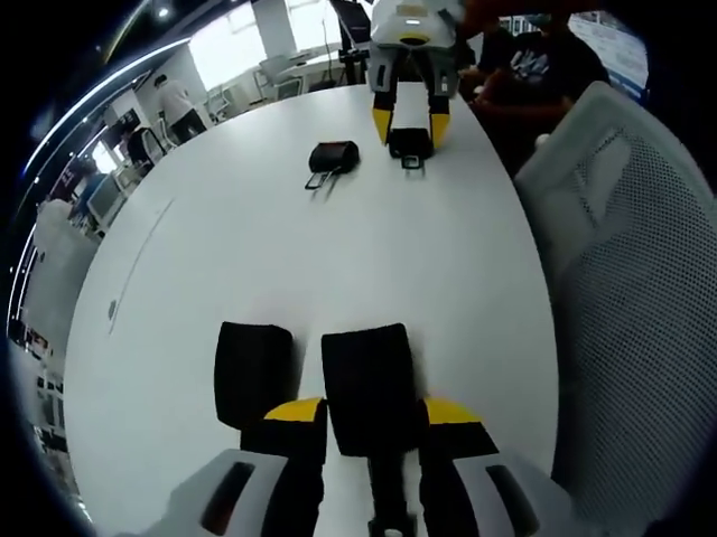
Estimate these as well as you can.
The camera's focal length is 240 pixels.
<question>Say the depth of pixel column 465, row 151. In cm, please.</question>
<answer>Approximately 24.7 cm.</answer>
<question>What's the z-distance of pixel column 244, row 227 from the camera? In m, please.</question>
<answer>That's 0.231 m.</answer>
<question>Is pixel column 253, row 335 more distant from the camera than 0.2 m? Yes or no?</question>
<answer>no</answer>
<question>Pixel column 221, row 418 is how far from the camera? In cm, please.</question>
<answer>Pixel column 221, row 418 sits about 11.9 cm away.</answer>
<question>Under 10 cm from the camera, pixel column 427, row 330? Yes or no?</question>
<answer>no</answer>
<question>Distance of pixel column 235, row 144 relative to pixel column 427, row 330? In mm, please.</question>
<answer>That's roughly 511 mm.</answer>
